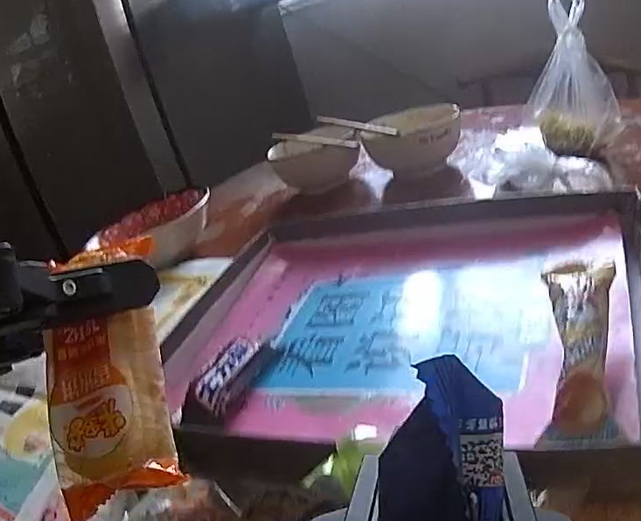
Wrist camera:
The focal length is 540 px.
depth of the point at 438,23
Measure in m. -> Estimated at 1.301 m.
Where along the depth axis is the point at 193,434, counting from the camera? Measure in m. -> The point at 193,434 sits about 0.261 m away.
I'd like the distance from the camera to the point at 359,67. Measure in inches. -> The camera is 57.0 in from the point at 359,67.
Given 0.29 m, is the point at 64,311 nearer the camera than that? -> Yes.
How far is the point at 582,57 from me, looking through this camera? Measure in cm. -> Looks like 47.8 cm.
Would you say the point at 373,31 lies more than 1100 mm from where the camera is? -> Yes.
